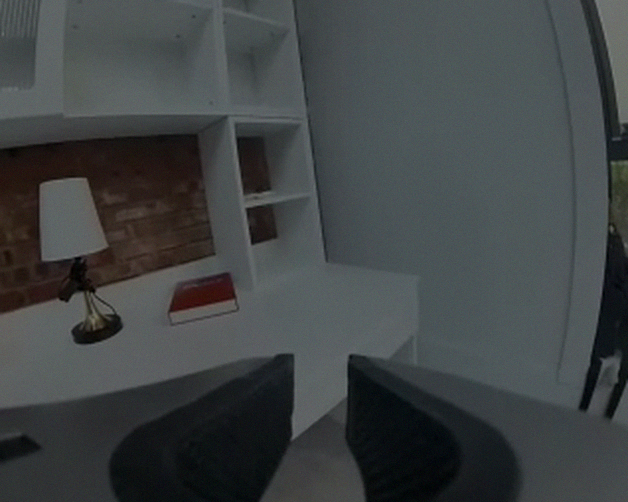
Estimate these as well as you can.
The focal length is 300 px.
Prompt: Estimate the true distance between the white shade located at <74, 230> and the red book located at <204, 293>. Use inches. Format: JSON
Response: {"answer_in": 14.4}

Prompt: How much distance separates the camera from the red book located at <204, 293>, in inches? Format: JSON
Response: {"answer_in": 31.4}

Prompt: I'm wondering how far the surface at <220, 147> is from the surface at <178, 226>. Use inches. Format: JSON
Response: {"answer_in": 13.5}

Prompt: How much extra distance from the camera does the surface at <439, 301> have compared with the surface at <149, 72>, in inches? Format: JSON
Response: {"answer_in": 12.4}

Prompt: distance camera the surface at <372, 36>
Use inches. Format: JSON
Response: {"answer_in": 37.8}

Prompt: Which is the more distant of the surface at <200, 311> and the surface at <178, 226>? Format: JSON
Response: {"answer": "surface at <178, 226>"}

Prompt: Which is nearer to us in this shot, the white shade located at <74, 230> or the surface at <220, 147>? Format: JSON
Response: {"answer": "white shade located at <74, 230>"}

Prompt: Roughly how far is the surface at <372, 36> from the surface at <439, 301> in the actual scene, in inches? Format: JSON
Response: {"answer_in": 41.8}

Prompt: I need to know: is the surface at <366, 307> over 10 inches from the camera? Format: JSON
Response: {"answer": true}

